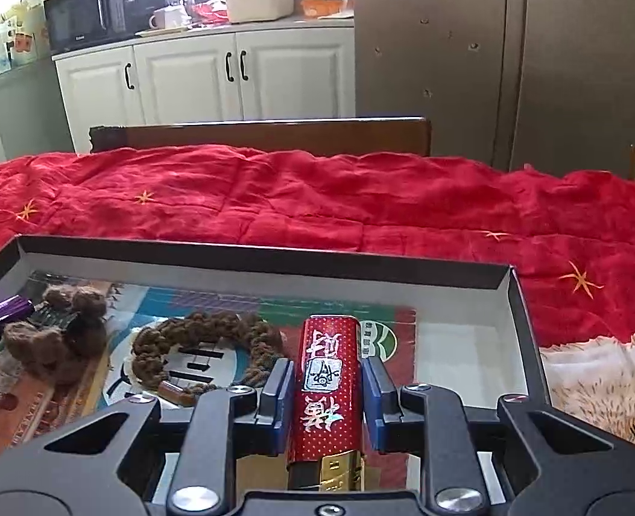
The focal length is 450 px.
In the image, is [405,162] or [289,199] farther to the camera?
[405,162]

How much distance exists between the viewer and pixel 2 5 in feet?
4.55

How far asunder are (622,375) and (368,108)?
3.643 ft

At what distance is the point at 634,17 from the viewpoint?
85.0 centimetres

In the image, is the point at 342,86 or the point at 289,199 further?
the point at 342,86

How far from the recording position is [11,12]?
1.45 metres

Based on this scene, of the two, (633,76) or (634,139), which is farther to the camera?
(634,139)

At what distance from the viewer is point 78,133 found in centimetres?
182.9

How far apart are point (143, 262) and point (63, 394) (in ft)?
0.30

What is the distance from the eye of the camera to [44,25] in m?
1.62

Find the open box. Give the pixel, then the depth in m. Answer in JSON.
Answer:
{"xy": [520, 302], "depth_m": 0.192}

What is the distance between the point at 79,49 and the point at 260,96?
860 mm

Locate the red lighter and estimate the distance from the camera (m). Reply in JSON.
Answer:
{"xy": [328, 393], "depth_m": 0.127}

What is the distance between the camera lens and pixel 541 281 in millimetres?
256

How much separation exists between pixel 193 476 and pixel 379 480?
0.12m

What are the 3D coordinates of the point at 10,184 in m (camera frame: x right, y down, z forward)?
(-0.349, -0.083, 0.419)

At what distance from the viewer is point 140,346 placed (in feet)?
0.65

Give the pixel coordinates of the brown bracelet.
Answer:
[206,344]

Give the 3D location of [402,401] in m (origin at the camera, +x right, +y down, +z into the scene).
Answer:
(0.020, 0.034, 0.101)

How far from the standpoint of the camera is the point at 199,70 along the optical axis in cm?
156.4
